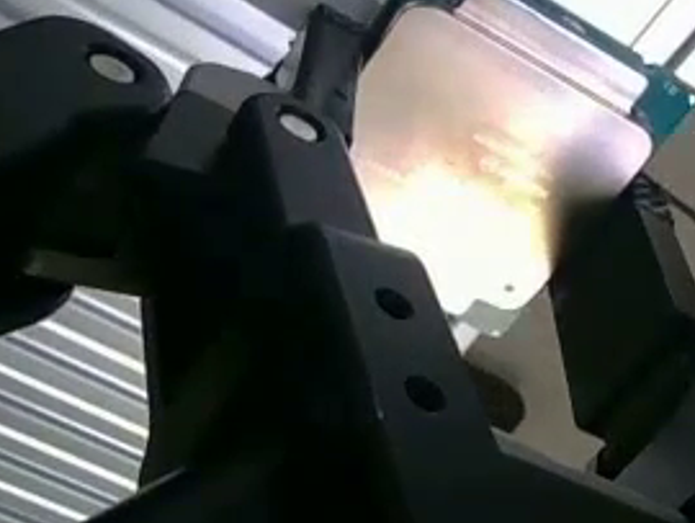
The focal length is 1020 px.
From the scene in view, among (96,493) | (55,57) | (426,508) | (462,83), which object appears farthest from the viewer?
(96,493)

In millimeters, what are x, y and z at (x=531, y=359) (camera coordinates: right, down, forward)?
(275, 144, 1514)

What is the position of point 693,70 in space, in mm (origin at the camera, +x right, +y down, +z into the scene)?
(142, -78, 401)

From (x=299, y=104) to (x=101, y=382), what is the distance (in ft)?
1.446

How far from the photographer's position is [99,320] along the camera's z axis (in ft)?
1.660

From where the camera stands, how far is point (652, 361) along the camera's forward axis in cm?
12.6

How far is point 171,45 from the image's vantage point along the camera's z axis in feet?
1.365

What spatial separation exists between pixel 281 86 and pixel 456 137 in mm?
26

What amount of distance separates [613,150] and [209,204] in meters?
0.063

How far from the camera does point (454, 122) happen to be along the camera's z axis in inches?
5.46

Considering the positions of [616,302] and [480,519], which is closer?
[480,519]

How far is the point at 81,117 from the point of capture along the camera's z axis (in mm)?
98

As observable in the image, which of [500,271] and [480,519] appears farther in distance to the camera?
[500,271]

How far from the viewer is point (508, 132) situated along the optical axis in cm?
13.9

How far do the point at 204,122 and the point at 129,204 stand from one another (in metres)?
0.013

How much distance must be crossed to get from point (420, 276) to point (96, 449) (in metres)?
0.498

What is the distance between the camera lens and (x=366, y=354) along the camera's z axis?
79mm

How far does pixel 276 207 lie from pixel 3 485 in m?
0.532

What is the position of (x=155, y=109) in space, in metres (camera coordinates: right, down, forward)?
(-0.020, -0.016, 0.106)

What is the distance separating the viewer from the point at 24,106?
0.311 ft

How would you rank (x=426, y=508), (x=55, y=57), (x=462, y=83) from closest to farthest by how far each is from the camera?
(x=426, y=508) → (x=55, y=57) → (x=462, y=83)

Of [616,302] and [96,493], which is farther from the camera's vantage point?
[96,493]

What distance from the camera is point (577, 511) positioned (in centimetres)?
8.4
